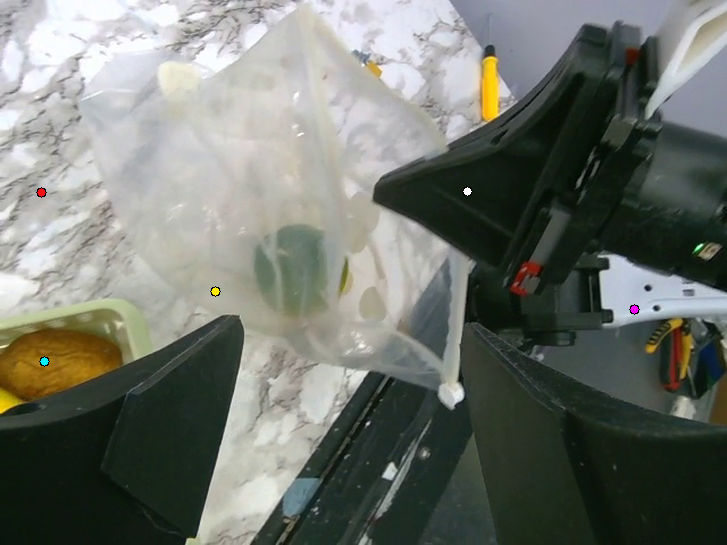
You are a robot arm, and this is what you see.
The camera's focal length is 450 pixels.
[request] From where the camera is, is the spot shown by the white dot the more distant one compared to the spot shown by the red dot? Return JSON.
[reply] {"result": false}
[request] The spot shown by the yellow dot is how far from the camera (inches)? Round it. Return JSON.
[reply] {"result_in": 14}
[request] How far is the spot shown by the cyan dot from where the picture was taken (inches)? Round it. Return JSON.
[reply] {"result_in": 10}
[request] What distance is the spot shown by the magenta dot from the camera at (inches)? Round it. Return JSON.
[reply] {"result_in": 15}
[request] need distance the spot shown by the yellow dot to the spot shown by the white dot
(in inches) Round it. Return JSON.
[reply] {"result_in": 9}
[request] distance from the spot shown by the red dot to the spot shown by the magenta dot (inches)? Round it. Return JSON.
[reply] {"result_in": 19}
